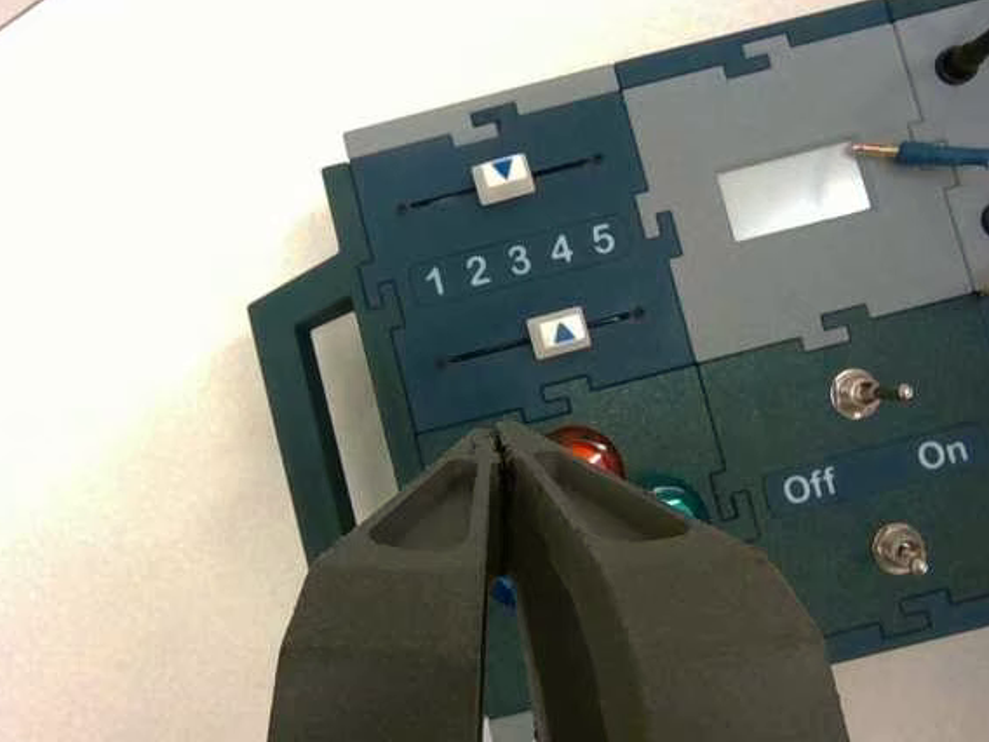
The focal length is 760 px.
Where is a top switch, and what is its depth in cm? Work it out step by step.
Position in the image: (500, 176)
Opposite edges: (476, 186), (532, 171)
Size in the image = √((532 − 476)² + (186 − 171)²) = 58 px
Real size ≈ 1.9 cm
Depth = focal length × real size / size in the image = 760 × 1.9 / 58 = 24.9 cm
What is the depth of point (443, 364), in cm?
26.1
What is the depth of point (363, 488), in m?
0.324
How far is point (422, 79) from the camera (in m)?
0.358
